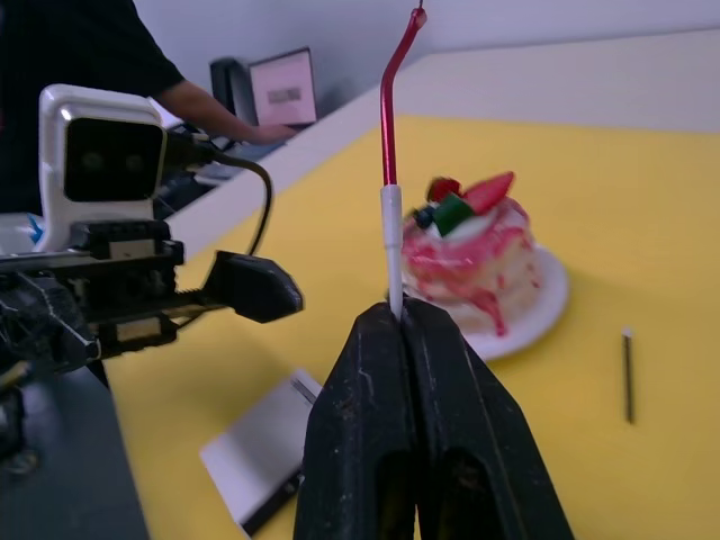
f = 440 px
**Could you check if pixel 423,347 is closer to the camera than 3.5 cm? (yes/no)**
No

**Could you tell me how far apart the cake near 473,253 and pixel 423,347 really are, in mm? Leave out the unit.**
177

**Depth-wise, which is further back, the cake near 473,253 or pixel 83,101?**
cake near 473,253

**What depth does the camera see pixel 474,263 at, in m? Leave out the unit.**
0.240

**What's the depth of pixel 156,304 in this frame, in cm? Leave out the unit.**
20.6

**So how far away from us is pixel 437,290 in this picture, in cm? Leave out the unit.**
25.7

